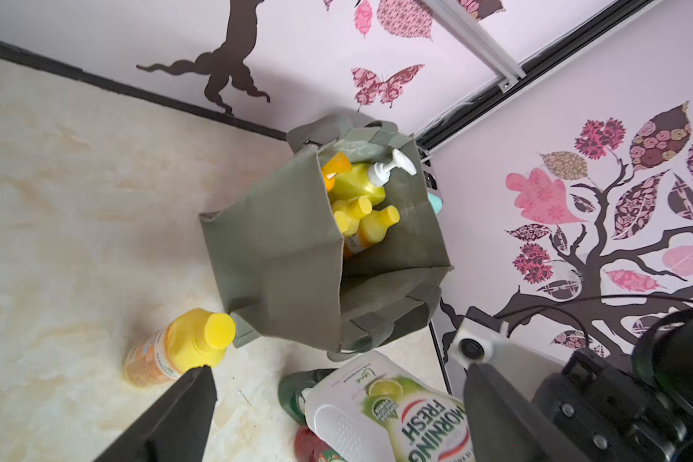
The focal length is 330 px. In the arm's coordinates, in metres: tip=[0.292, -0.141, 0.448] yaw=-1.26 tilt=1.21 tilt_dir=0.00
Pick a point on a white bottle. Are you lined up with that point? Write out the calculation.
White bottle: at (396, 426)
Going straight down, the gripper lands at: (95, 439)
Gap right in the picture ≈ 0.131 m
Gap up in the picture ≈ 0.000 m
Picture right, in the arm's axes = (cos(yaw), sin(yaw)) = (cos(-1.26), sin(-1.26)) = (0.306, -0.952)
Picture up, in the arm's axes = (-sin(yaw), cos(yaw)) = (0.952, 0.306)
Move = gap right × picture right + gap up × picture up = 0.131 × (0.306, -0.952) + 0.000 × (0.952, 0.306) = (0.040, -0.125) m
Target = tip + move = (0.292, -0.141) + (0.040, -0.125) = (0.332, -0.266) m
Distance to move = √(0.040² + (-0.125)²) = 0.131 m
Lined up (within 0.02 m)? 0.131 ≥ 0.02, so no
